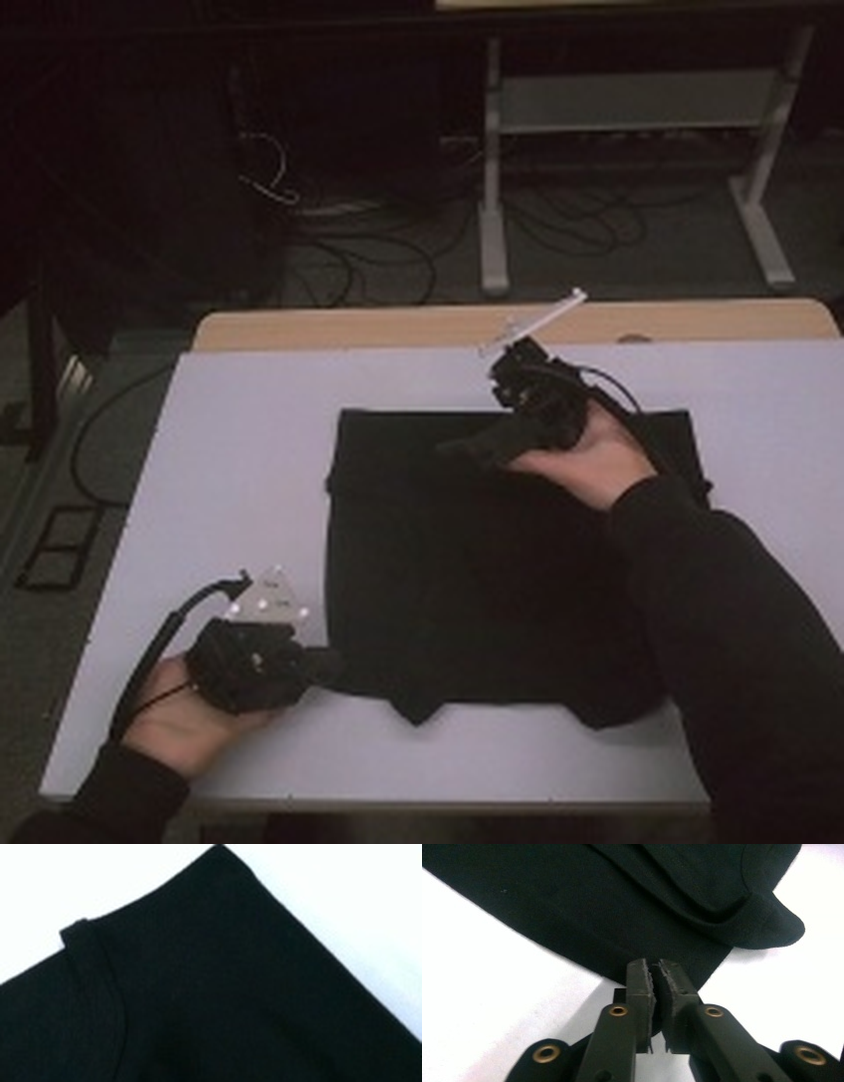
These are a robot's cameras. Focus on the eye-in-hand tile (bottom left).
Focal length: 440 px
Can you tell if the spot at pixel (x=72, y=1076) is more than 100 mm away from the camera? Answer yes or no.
yes
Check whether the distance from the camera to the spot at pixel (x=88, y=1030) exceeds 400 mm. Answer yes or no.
no
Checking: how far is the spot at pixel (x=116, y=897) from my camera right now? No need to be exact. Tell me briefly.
261 mm, roughly.
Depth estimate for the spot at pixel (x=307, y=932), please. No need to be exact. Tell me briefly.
Somewhere near 235 mm.
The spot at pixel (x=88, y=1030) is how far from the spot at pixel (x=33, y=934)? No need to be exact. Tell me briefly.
About 77 mm apart.
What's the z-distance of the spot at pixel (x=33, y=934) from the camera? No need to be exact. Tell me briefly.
Maybe 249 mm.
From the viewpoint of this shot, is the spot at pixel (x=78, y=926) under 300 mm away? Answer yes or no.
yes
